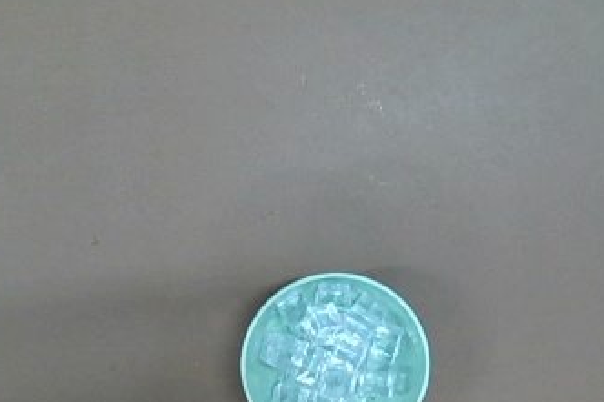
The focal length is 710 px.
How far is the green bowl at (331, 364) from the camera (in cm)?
50.7
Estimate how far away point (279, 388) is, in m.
0.512
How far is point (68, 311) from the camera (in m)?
0.544
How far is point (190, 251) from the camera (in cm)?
53.8
